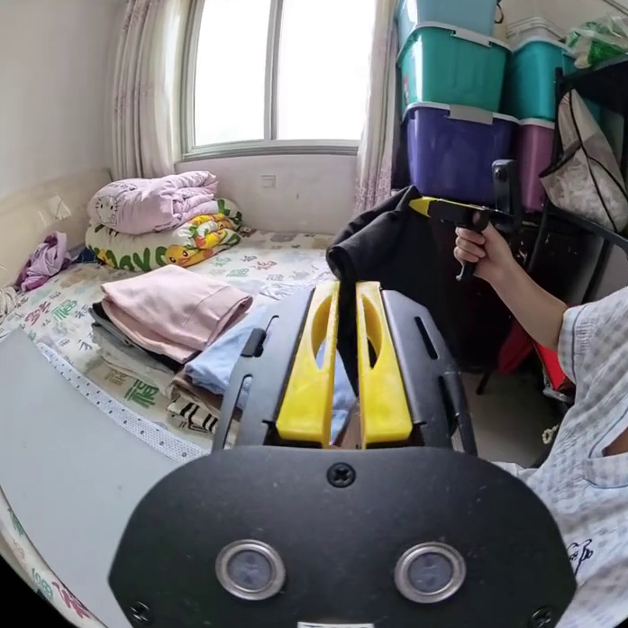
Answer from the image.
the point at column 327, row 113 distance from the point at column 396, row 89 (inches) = 25
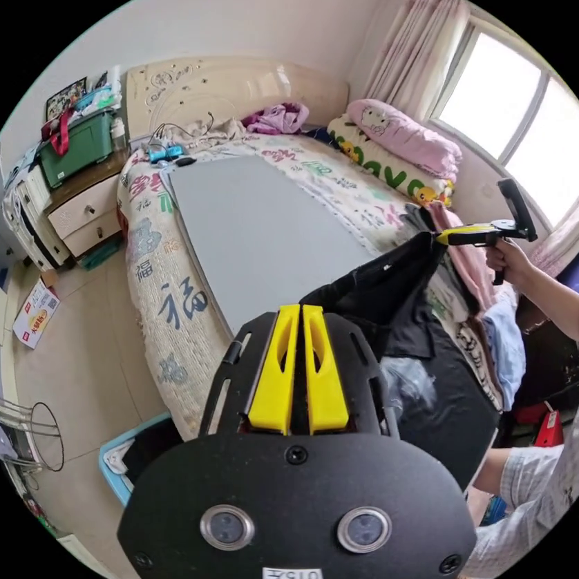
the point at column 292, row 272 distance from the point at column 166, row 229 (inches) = 16
